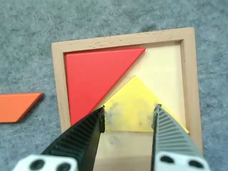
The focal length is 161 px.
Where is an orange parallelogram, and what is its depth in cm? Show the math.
Pixel: (16, 106)
Edges: (21, 93), (22, 117)
Size in pixels = √((22 - 21)² + (117 - 93)²) = 24 px
Physical size ≈ 2.3 cm
Distance from the camera = focal length × physical size / size in pixels = 161 × 2.3 / 24 = 15.4 cm
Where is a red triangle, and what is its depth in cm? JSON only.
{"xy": [93, 73], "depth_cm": 14.0}
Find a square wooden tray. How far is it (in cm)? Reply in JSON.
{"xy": [58, 93], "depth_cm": 14.3}
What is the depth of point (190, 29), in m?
0.137
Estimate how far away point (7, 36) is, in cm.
15.1
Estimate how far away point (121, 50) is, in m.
0.138
